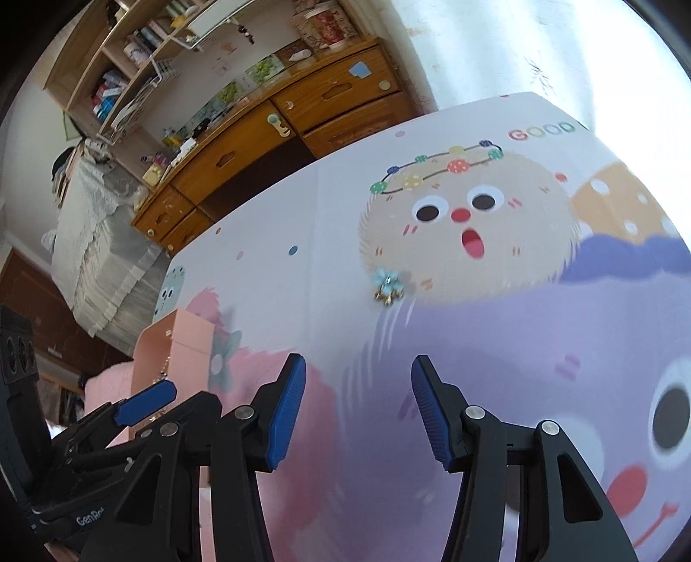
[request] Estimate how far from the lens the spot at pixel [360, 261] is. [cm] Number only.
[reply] 19.0
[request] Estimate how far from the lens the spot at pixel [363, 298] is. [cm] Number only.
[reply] 17.5
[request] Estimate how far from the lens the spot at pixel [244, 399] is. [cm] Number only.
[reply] 18.4
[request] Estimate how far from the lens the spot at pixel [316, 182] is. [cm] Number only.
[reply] 27.3
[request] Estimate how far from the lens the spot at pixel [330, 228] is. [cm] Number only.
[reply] 22.3
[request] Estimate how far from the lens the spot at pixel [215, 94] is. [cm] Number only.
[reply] 85.7
